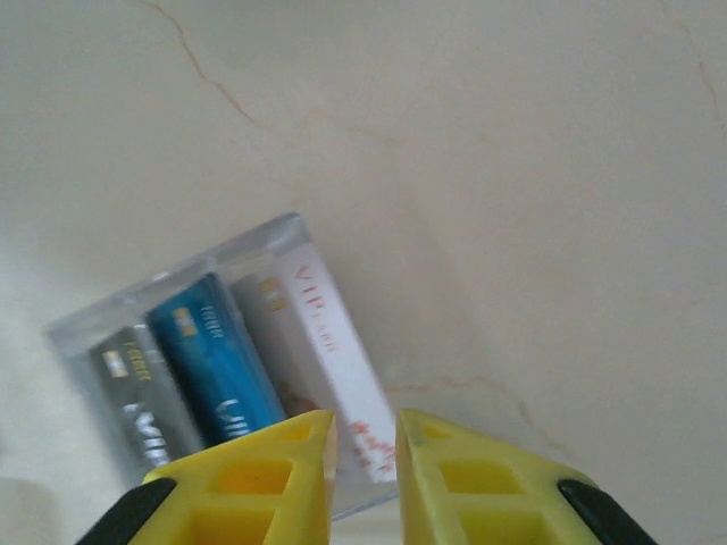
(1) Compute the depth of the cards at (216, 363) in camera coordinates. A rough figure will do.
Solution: around 6 inches
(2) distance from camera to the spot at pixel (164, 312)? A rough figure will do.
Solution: around 7 inches
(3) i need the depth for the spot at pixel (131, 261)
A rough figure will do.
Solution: around 8 inches
